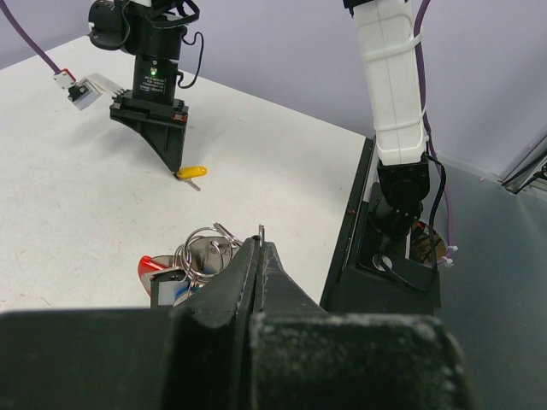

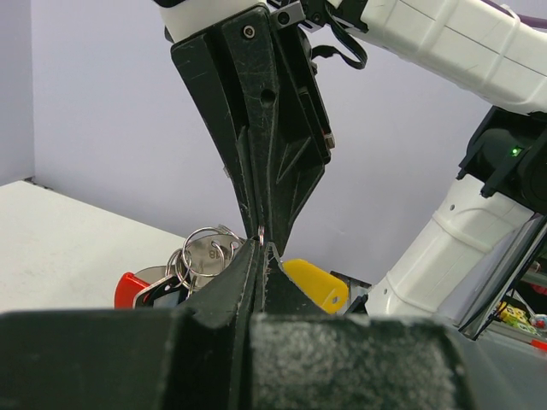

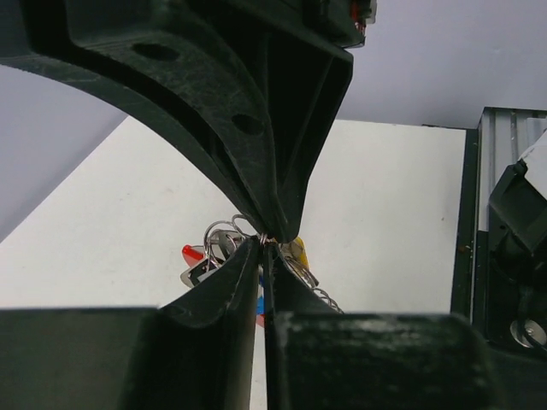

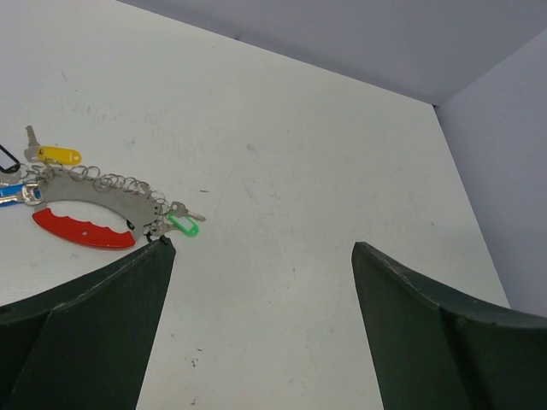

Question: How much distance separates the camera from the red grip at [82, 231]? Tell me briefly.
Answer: 40.6 centimetres.

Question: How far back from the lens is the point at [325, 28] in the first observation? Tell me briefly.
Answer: The point at [325, 28] in the first observation sits about 65.3 centimetres away.

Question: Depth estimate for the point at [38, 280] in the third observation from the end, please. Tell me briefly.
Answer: Somewhere near 50.4 centimetres.

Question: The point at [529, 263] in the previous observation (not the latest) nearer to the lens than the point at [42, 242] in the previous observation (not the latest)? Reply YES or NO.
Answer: YES.

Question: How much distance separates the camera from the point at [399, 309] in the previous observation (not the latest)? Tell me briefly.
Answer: It's roughly 38.1 centimetres from the lens.

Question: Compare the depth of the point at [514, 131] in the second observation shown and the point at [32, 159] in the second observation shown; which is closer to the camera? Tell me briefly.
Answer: The point at [514, 131] in the second observation shown is in front.

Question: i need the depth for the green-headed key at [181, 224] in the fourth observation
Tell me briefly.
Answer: Somewhere near 47.2 centimetres.

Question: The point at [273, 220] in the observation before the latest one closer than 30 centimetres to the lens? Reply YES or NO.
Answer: YES.

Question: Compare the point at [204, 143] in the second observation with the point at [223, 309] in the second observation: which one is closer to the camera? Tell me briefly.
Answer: The nearer one is the point at [223, 309] in the second observation.

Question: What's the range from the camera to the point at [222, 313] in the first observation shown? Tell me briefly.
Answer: Its depth is about 7.3 centimetres.

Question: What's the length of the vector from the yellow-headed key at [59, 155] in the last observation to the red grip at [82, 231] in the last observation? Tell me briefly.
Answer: Straight line: 10.8 centimetres.

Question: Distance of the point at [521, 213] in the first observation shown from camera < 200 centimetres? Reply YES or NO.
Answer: YES.

